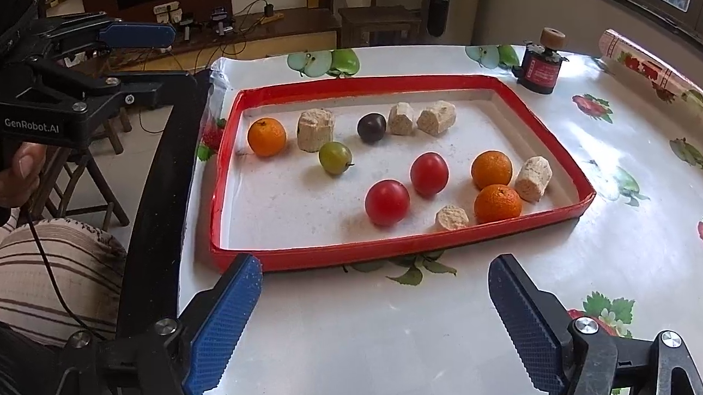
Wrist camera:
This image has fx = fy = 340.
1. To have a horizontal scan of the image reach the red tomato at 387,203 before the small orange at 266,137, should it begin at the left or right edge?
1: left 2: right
2
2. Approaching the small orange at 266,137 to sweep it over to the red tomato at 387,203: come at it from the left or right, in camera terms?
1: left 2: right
1
